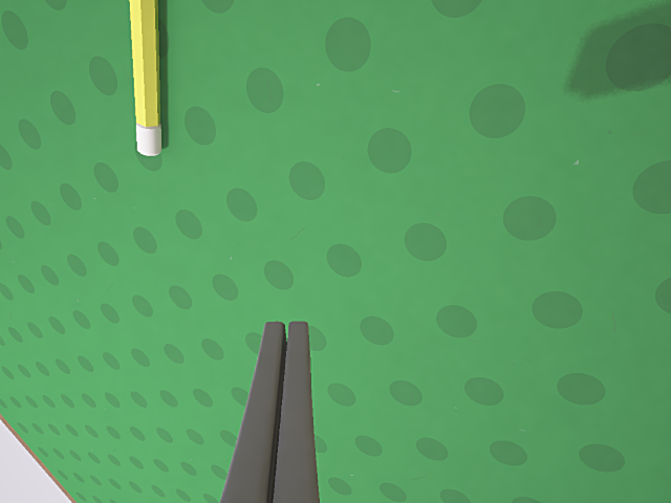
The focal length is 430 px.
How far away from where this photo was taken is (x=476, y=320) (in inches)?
7.16

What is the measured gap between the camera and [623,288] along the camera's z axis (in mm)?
151

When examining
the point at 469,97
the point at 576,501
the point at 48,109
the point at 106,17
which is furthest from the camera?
the point at 48,109

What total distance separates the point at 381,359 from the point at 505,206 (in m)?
0.102

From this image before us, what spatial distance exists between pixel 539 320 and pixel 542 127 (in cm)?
7.6

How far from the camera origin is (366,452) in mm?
257

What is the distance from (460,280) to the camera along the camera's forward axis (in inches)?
6.93

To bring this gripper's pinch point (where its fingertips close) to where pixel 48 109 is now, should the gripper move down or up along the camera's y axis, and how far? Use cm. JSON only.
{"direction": "up", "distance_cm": 9.7}

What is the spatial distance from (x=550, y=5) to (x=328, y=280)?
0.444 feet

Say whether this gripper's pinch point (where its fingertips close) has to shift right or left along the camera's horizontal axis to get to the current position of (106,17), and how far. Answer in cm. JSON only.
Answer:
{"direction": "left", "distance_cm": 8.9}

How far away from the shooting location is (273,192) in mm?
194

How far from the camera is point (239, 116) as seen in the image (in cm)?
18.2

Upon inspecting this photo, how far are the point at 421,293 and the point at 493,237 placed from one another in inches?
1.62

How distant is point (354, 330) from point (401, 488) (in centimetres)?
11.9

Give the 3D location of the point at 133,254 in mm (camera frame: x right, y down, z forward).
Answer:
(-123, 2, 259)

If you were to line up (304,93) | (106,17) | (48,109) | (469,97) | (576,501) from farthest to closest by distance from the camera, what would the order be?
(48,109)
(576,501)
(106,17)
(304,93)
(469,97)

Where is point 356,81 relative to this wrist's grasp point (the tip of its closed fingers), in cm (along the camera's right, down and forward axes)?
(1.9, -8.2, 5.7)

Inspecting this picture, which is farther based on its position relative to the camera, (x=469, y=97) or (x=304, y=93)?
(x=304, y=93)

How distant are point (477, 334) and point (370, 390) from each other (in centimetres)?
7.3

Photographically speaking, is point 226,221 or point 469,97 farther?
point 226,221

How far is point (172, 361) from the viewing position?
299 mm

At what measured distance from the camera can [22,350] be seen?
0.399m

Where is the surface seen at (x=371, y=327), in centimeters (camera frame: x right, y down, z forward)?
(1.8, 3.7, 20.8)

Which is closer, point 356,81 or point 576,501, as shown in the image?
point 356,81

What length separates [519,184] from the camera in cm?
14.9

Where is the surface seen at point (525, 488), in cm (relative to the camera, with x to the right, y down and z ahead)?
(9.7, 12.1, 21.7)

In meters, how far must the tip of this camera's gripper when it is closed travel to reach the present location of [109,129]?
0.179
